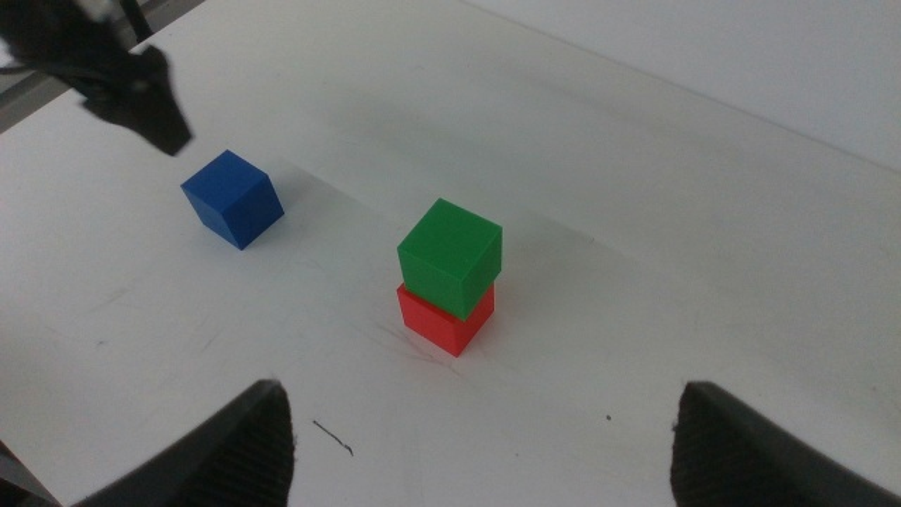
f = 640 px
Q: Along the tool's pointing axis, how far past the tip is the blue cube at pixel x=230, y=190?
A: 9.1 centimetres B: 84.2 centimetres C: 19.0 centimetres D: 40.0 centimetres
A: D
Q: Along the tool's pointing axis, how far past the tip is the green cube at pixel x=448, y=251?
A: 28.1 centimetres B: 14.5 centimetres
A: A
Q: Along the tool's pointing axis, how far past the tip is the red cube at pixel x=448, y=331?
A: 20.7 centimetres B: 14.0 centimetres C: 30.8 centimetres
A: C
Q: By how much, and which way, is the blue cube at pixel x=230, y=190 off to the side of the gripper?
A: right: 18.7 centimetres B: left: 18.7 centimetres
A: B
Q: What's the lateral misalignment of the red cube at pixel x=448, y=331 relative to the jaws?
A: left: 1.0 centimetres
